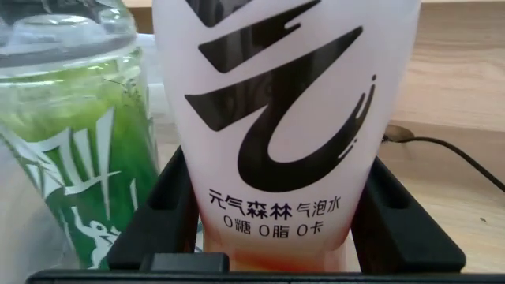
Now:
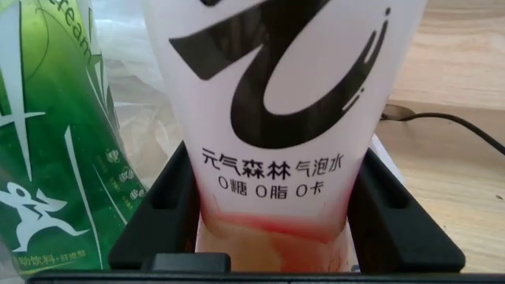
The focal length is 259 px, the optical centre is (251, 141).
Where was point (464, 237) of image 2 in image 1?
hidden
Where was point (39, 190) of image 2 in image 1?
[113, 226]
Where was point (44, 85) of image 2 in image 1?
[122, 153]
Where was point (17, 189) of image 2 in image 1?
[97, 225]
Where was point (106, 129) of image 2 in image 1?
[157, 176]
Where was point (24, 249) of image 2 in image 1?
[96, 267]
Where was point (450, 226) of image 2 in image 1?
hidden
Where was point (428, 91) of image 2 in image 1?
[426, 113]
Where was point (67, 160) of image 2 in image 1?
[131, 203]
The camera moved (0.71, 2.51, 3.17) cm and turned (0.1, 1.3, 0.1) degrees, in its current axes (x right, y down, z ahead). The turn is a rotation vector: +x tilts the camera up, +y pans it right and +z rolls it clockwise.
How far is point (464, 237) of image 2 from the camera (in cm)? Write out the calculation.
Match in image 1: hidden, so can't triangulate
Depth by eye ≈ 16.8 cm
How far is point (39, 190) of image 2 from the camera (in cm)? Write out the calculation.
Match in image 1: (113, 226)
Lens distortion: small
With the camera's turn undone = (113, 226) rotated by (-0.1, -1.3, -0.1) degrees = (105, 228)
Disparity in x = 105 - 39 = 66 px
Pixels from centre = 105 - 251 = -146 px
Depth = (focal length · move right - pixels from centre · move ahead) / disparity = (259 · 0.71 - (-146) · 3.17) / 66 = (183.89 - (-462.82)) / 66 = 646.71 / 66 = 9.8 cm
